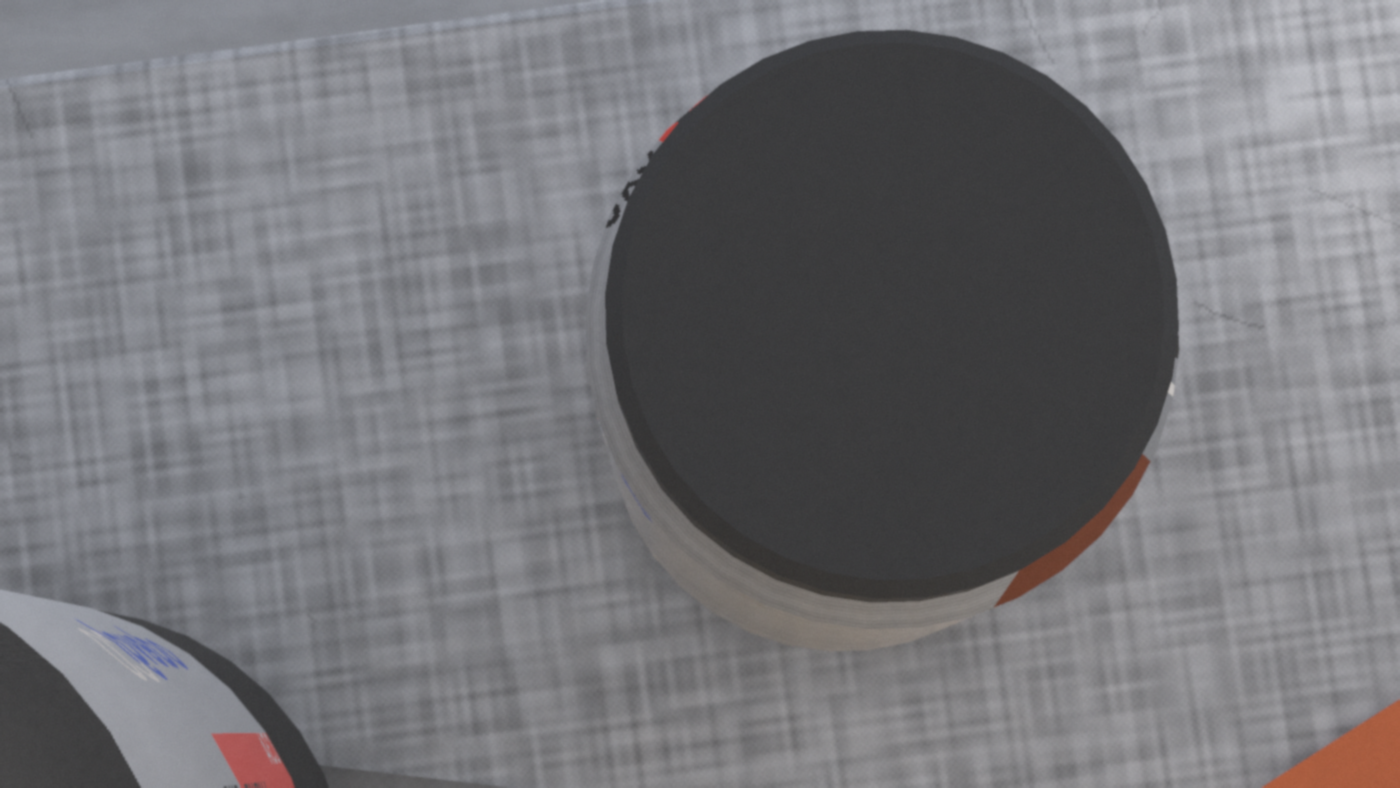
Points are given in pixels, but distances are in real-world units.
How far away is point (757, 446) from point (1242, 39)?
0.169 meters

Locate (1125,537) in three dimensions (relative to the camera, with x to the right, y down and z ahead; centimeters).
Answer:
(6.6, 2.2, 47.5)

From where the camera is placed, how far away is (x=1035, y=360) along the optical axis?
1.146 feet

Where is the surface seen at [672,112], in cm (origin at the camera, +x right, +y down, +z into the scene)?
(-0.4, -4.4, 48.2)

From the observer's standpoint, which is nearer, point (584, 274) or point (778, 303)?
point (778, 303)

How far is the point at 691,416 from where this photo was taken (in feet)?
1.143

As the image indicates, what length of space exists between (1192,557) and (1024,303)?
0.136m

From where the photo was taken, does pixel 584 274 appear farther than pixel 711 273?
Yes

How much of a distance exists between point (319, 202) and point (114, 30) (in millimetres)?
449

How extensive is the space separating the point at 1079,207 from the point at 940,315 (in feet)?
0.067

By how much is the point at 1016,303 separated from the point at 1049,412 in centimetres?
1.3

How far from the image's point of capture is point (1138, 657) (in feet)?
1.552

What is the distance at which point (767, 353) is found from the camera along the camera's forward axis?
1.146 ft

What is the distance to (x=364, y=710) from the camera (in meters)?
0.472

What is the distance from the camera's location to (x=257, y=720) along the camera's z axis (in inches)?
17.08

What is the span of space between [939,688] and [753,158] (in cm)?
14.4

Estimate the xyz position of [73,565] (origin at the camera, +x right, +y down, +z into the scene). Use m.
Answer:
(-0.097, 0.027, 0.474)

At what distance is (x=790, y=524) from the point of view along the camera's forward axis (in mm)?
347

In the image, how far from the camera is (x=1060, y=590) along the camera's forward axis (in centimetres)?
47.4

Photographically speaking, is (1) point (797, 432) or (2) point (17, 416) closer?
(1) point (797, 432)

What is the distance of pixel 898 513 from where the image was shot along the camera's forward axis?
0.347m
